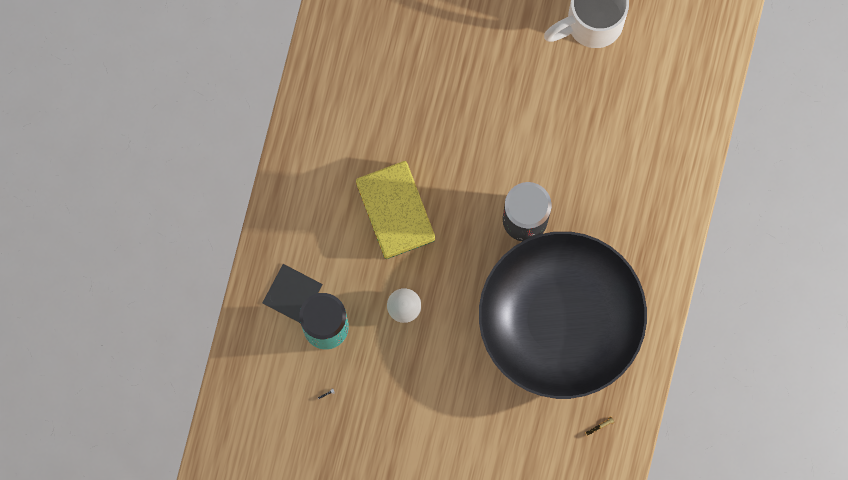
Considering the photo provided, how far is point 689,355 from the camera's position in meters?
5.144

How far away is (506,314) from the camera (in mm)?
4250

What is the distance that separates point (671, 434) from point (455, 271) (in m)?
0.947

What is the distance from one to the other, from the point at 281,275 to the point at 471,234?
0.745ft

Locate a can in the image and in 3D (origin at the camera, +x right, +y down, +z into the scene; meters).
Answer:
(526, 211), at (0.116, -0.032, 4.141)

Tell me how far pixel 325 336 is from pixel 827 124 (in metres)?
1.289

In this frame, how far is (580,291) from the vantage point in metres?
4.261

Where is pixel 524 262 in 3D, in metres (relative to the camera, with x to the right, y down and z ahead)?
(0.117, 0.026, 4.246)

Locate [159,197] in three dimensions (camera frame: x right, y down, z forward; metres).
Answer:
(-0.374, -0.060, 5.172)

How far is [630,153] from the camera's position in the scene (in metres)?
4.284

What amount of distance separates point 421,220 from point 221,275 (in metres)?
0.960

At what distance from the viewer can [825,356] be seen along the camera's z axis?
514.4 centimetres

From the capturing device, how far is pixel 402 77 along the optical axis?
14.093ft

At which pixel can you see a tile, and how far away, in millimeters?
(290,292), 4262 millimeters

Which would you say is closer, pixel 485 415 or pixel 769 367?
pixel 485 415

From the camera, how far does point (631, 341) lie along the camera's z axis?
422.6 centimetres

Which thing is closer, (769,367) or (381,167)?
(381,167)

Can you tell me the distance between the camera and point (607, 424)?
4.239m
